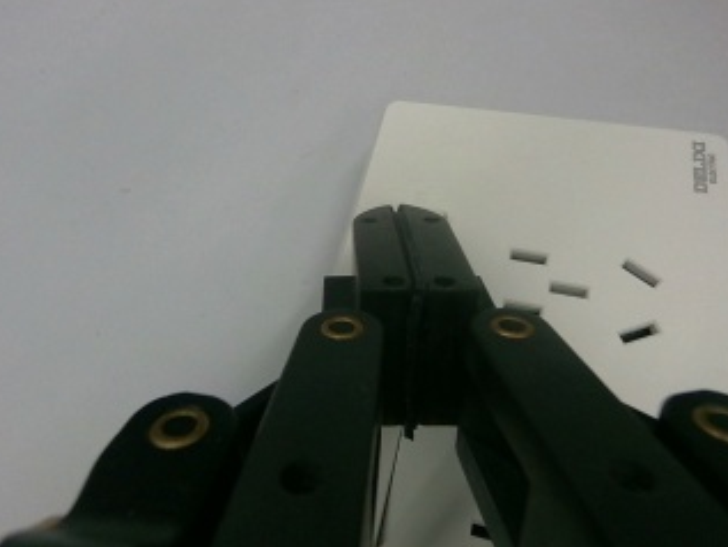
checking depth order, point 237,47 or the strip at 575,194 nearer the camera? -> the strip at 575,194
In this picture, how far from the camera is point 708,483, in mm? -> 55 millimetres
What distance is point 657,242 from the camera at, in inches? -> 4.4 inches
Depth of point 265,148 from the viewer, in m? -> 0.169 metres
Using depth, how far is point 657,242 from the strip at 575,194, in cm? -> 2.1 centimetres
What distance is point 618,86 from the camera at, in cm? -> 16.3 centimetres
